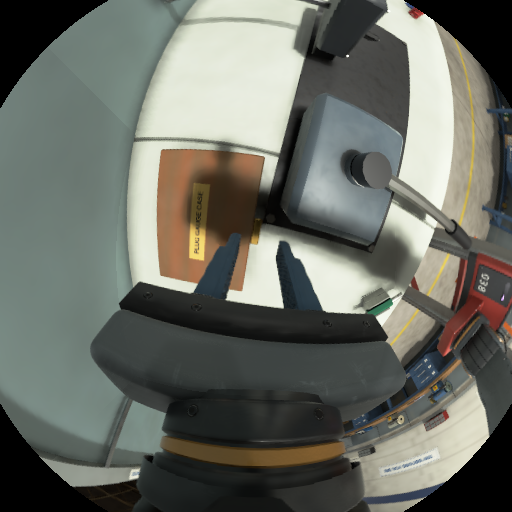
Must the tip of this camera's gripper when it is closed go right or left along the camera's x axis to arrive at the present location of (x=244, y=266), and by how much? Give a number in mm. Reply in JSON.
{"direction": "left", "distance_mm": 22}

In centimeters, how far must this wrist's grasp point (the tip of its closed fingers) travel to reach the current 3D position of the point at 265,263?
13.4

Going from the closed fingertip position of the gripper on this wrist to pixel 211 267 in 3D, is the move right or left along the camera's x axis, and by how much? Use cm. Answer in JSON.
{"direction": "left", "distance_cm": 3.5}

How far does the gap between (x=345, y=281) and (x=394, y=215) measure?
0.18 meters

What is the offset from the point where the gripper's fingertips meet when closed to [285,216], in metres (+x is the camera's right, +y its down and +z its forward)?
(0.047, -0.056, 0.086)

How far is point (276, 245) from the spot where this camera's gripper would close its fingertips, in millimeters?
121

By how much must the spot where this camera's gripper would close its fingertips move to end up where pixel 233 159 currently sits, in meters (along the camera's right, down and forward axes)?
(-0.034, -0.119, 0.007)

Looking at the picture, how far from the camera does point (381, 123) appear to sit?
141mm

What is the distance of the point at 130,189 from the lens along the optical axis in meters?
0.28

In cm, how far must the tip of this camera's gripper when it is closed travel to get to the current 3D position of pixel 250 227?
5.8

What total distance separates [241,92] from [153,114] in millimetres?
167

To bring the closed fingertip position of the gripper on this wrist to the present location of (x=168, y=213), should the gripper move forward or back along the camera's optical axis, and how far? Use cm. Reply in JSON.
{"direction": "forward", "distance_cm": 4.0}

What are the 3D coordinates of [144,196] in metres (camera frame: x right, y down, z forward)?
(-0.216, -0.115, 0.285)

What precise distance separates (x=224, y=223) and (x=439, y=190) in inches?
20.11

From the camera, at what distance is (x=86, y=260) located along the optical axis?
0.20 m

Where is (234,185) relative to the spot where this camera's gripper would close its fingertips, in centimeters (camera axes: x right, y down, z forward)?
(-3.3, -8.6, 2.3)

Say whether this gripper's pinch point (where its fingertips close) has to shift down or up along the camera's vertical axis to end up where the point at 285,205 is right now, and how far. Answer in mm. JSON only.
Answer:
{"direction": "up", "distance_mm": 55}

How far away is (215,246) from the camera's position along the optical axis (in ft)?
0.88

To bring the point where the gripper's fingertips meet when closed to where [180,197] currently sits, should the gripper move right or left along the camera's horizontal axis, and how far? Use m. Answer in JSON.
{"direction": "left", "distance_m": 0.115}

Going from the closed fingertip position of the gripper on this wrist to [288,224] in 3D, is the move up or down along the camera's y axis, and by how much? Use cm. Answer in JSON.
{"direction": "up", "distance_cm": 4.3}
